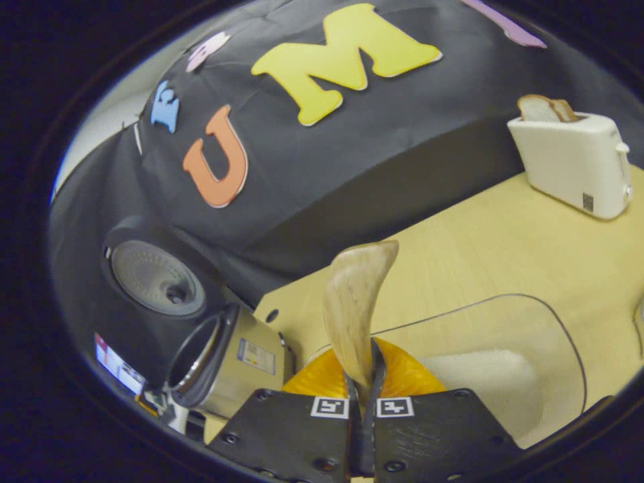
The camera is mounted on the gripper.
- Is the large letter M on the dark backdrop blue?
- No, the large letter M is yellow.
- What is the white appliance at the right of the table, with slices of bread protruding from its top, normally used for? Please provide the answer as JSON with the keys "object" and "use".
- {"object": "toaster", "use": "toasting slices of bread"}
- Depth of the point located at [486, 382] from the viewer (mm)? Roughly is fine.
- 122 millimetres
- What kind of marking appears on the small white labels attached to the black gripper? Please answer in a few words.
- Black-and-white square fiducial patterns
